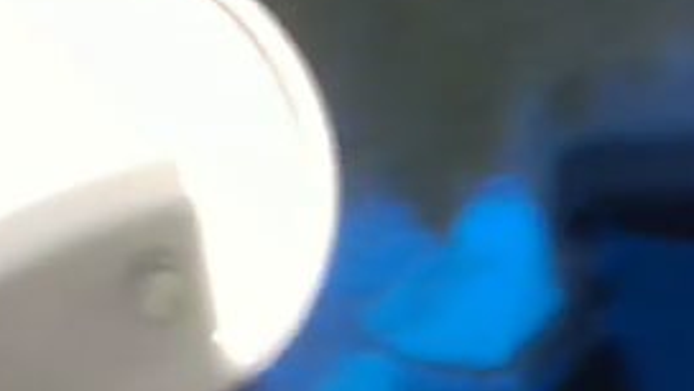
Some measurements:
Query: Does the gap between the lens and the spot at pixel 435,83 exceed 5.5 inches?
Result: Yes.
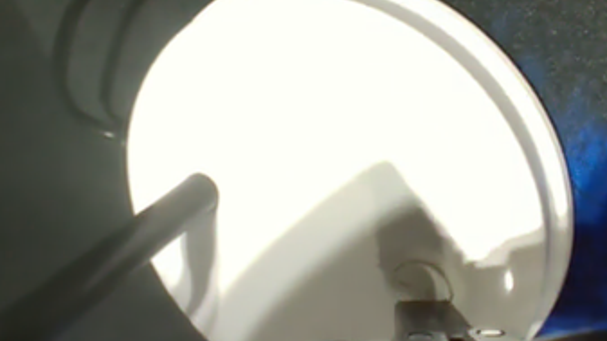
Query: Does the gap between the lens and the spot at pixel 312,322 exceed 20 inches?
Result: No.
